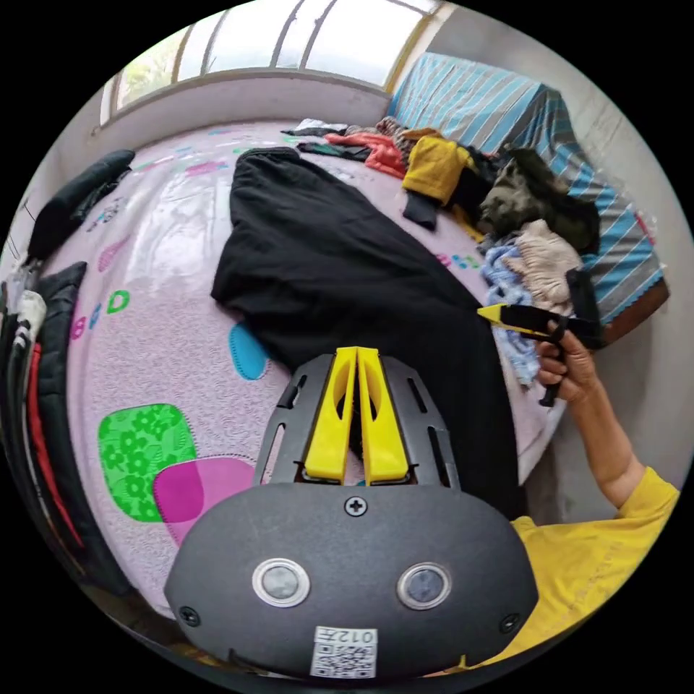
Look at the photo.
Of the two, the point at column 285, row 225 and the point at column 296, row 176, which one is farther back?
My answer is the point at column 296, row 176.

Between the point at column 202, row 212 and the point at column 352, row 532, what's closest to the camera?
The point at column 352, row 532.

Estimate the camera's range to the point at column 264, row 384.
It's 170mm away.

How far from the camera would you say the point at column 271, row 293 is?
It's roughly 197mm from the lens.

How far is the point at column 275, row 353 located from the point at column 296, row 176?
Somewhere around 356mm.

